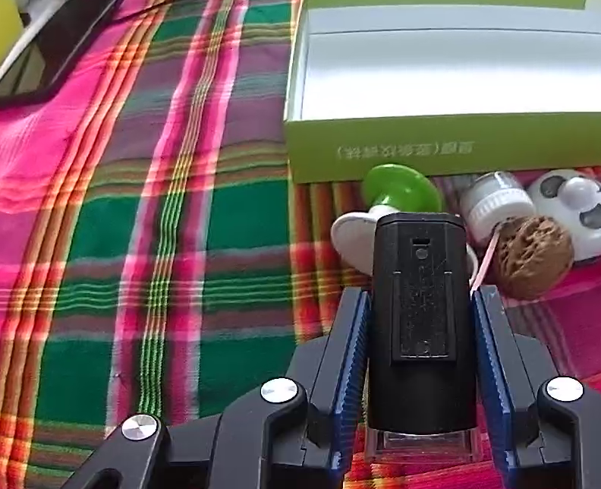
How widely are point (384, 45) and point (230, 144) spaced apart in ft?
0.41

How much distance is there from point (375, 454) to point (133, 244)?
0.15 meters

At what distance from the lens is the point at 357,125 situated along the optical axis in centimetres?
18.5

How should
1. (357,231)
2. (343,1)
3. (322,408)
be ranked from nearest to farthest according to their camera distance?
(322,408)
(357,231)
(343,1)

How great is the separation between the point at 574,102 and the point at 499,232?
12.8 cm

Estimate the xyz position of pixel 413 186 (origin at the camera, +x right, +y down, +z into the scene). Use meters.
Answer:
(0.042, -0.021, 0.169)

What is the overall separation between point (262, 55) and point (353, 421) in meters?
0.26

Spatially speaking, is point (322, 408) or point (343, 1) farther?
point (343, 1)

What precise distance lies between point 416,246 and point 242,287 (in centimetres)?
8.9

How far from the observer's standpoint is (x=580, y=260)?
0.534 feet

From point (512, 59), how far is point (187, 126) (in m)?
0.20

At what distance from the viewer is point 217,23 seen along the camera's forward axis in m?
0.33

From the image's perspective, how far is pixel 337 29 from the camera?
11.59 inches

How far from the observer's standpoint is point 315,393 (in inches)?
3.30

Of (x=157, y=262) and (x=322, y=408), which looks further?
(x=157, y=262)

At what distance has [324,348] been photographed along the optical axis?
0.10 m

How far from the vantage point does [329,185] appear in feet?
0.70

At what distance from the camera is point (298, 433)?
0.08 meters

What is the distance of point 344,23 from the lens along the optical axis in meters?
0.29

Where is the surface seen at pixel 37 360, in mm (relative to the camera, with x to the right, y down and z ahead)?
(-118, 53, 178)

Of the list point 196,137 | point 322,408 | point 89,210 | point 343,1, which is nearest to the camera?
point 322,408

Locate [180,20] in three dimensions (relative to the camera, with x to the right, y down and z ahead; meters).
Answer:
(-0.108, -0.177, 0.347)
